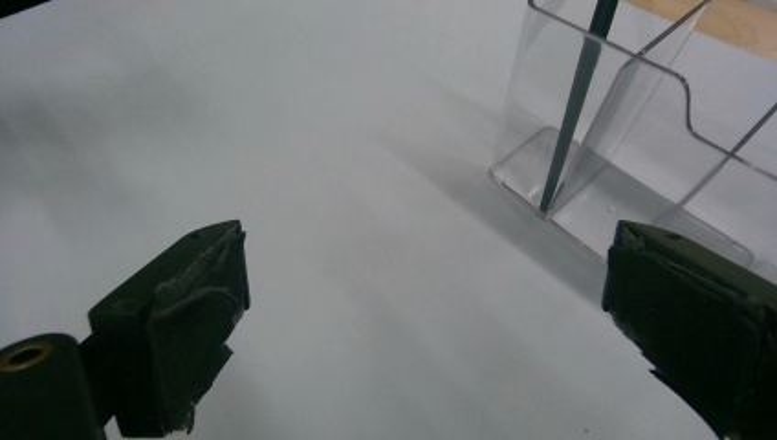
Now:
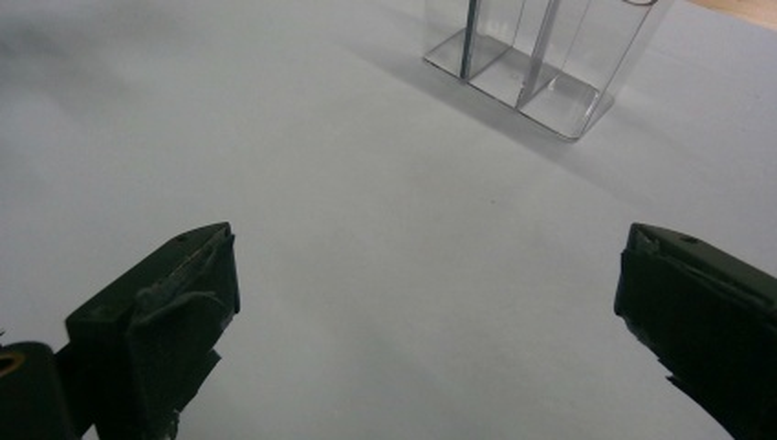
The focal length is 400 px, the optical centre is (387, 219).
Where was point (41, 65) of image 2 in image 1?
[40, 156]
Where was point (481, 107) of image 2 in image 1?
[566, 257]
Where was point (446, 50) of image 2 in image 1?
[520, 160]
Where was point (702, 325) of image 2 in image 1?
on the gripper
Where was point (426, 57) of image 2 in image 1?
[494, 171]
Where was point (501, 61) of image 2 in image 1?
[594, 184]
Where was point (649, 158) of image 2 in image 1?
out of view
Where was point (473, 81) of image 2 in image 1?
[557, 216]
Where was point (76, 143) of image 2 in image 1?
[62, 278]
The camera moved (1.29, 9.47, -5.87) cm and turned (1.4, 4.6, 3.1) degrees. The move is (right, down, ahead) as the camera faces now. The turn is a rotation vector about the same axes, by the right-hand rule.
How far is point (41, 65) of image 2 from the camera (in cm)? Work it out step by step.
Match in image 1: (40, 156)
Lens distortion: small
Corrected for the turn = (40, 156) rotated by (-1.4, -4.6, -3.1) degrees = (-22, 183)
Shift in y = 183 - 65 = 118 px
Pixels from centre = 183 - 219 = -36 px
Depth = (focal length * move down - pixels from centre * move ahead) / shift = (400 * 9.47 - (-36) * (-5.87)) / 118 = (3788 - 211.32) / 118 = 3576.68 / 118 = 30.3 cm
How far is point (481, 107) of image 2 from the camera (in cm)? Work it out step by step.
Match in image 1: (566, 257)
Lens distortion: small
Corrected for the turn = (566, 257) rotated by (-1.4, -4.6, -3.1) degrees = (531, 257)
Shift in y = 257 - 107 = 150 px
Pixels from centre = 257 - 219 = 38 px
Depth = (focal length * move down - pixels from centre * move ahead) / shift = (400 * 9.47 - 38 * (-5.87)) / 150 = (3788 - (-223.06)) / 150 = 4011.06 / 150 = 26.7 cm
